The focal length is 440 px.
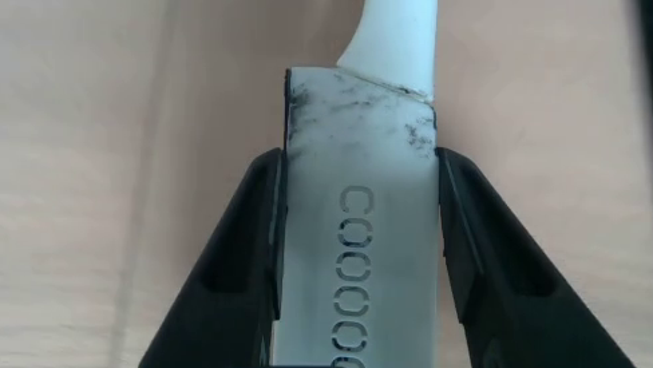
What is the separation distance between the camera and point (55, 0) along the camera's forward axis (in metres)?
0.192

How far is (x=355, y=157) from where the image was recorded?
0.120 metres

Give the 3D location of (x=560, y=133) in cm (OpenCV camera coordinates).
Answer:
(9.5, -2.1, 17.6)

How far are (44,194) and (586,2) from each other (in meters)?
0.243

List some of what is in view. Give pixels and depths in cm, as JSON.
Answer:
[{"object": "knife", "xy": [364, 241], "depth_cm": 11.6}]

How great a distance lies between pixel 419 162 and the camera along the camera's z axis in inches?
4.80

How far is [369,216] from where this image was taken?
117mm

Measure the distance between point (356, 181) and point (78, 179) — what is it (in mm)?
116

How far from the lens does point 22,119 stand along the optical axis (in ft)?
0.579

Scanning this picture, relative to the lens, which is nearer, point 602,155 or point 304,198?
point 304,198

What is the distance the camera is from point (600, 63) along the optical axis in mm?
184

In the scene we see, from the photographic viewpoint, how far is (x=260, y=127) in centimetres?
17.5

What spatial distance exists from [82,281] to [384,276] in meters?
0.114

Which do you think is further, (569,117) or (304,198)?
(569,117)

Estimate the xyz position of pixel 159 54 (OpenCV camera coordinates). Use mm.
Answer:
(-71, -55, 185)

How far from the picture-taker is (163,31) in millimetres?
188

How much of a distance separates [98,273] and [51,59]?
0.095 m
